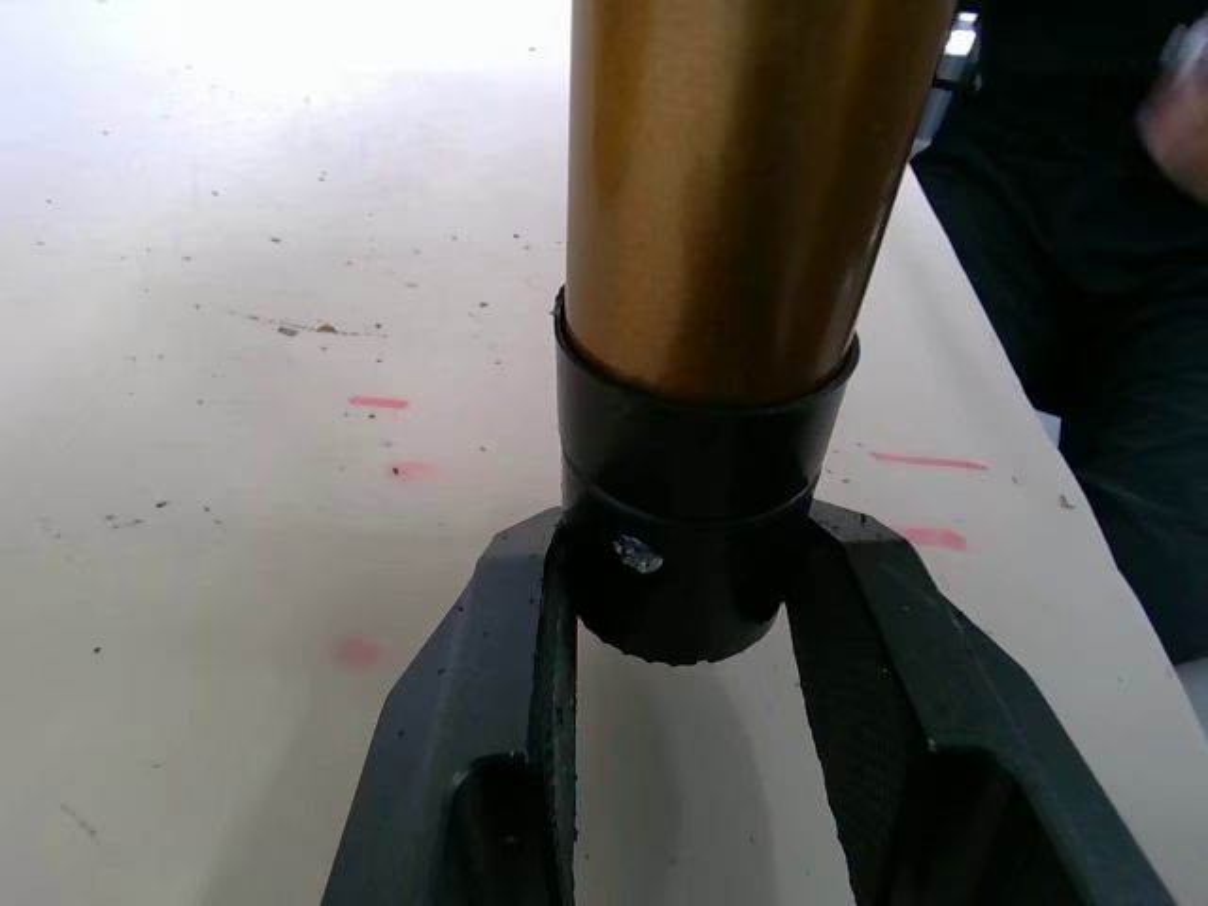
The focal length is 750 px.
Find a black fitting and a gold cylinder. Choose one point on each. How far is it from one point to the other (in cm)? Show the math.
Black fitting: at (686, 495), depth: about 7.1 cm
Gold cylinder: at (706, 284), depth: about 5.9 cm
Difference in the image plane: about 1.7 cm
Depth difference = 7.1 - 5.9 = 1.2 cm
Distance = sqrt(difference in the image plane^2 + depth difference^2) = sqrt(1.7^2 + 1.2^2) = 2.1 cm
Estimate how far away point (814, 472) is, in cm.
7.7
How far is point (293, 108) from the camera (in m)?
0.222
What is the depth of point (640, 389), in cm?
6.6
